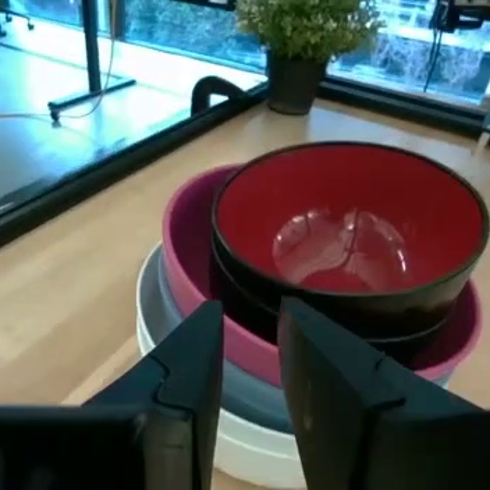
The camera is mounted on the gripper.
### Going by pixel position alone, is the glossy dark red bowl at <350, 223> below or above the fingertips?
Above

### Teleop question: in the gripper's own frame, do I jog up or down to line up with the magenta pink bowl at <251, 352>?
Down

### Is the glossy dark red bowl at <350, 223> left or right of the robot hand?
Right

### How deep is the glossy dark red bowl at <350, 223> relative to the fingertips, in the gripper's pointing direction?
13.6 cm

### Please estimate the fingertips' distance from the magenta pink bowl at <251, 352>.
5.9 cm

